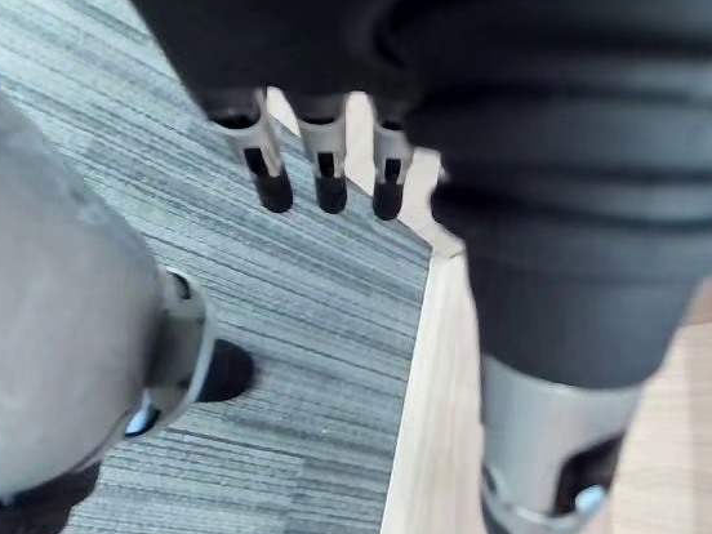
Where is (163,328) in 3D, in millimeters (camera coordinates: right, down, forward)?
(-62, 20, 129)

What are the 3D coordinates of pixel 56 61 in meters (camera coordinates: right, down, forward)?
(-0.311, -0.213, 0.438)

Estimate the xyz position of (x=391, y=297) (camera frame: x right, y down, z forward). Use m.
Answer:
(0.050, 0.042, 0.542)

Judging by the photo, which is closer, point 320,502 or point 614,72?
point 614,72

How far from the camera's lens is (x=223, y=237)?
46.3cm

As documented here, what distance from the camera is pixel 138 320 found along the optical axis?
0.109 meters

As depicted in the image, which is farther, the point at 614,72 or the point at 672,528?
the point at 672,528

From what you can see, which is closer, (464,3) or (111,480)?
(464,3)

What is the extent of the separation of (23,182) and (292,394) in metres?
0.405

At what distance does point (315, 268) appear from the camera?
1.650ft

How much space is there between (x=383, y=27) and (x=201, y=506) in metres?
0.450

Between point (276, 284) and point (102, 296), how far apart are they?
15.06 inches

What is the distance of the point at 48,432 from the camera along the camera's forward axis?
0.082m

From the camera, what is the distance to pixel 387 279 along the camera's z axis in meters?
0.547

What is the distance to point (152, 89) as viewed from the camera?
476 millimetres

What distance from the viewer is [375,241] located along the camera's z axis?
0.556m

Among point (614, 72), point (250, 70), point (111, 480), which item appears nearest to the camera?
point (614, 72)

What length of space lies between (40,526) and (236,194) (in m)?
0.427

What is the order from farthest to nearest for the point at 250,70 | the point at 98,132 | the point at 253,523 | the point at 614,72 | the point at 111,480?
the point at 98,132 > the point at 253,523 > the point at 111,480 > the point at 250,70 > the point at 614,72

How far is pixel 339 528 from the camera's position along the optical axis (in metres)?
0.428

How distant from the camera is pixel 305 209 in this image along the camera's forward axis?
0.519 m

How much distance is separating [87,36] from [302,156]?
0.257 metres
